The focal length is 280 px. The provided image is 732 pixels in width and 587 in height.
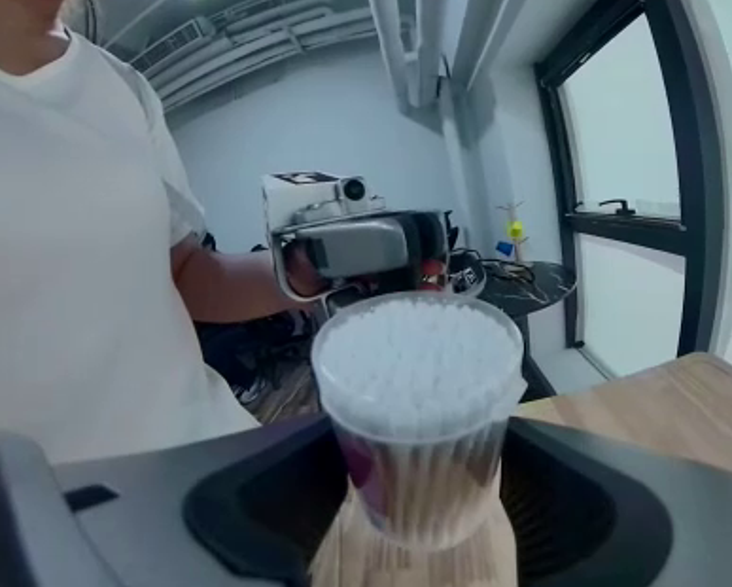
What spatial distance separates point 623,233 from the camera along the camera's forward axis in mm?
832

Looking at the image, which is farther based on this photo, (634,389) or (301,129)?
(301,129)

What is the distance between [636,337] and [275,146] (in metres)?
3.066

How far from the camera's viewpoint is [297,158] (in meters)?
2.515

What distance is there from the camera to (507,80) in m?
1.157

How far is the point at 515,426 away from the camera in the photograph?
0.072 m

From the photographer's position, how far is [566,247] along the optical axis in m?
1.316

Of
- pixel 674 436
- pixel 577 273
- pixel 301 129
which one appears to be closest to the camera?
pixel 674 436

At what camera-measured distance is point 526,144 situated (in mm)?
1237

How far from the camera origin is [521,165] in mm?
1275

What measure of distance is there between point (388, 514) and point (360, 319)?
6.4 centimetres

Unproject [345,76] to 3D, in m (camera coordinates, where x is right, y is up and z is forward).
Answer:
(-0.268, 1.945, 2.237)

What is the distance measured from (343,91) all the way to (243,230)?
1.619 meters

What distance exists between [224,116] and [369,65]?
151.0 cm

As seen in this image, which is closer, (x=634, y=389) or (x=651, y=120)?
(x=634, y=389)

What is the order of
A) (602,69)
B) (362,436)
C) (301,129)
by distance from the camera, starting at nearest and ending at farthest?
(362,436)
(602,69)
(301,129)

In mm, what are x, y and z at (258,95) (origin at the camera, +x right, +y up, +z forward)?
(-1115, 1868, 2422)

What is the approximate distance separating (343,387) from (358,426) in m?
0.011

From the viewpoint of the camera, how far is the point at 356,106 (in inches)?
90.56

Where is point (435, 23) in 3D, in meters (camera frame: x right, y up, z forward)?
(0.259, 1.258, 0.991)

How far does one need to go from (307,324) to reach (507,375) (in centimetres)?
237.5

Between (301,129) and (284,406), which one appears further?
(301,129)

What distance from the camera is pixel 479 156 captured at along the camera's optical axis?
6.248ft
